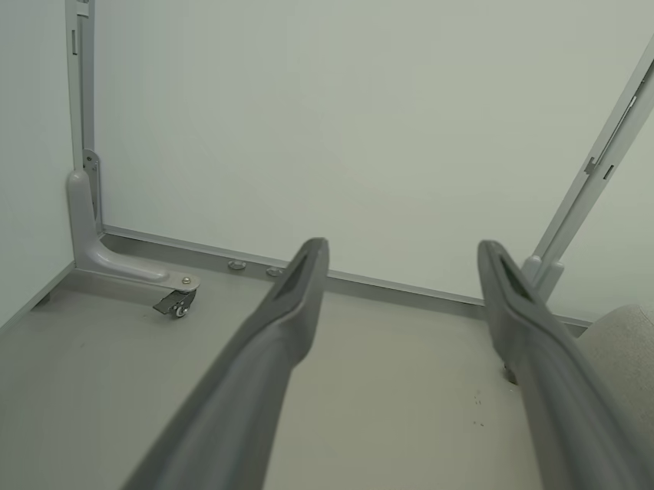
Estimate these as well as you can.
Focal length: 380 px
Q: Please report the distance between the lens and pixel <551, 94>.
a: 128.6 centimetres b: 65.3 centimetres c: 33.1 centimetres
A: b: 65.3 centimetres
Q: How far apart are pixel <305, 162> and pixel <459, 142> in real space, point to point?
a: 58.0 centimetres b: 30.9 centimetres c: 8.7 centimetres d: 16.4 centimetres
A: b: 30.9 centimetres
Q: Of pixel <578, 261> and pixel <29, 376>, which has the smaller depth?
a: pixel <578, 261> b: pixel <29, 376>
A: b: pixel <29, 376>
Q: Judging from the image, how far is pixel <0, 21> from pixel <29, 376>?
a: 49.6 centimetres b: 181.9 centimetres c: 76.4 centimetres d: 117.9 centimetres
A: a: 49.6 centimetres
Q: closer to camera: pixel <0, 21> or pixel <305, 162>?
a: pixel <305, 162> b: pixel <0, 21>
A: b: pixel <0, 21>
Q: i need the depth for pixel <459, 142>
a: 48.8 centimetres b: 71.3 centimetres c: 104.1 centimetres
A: b: 71.3 centimetres
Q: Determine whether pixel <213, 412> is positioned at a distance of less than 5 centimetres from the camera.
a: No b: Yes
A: a: No
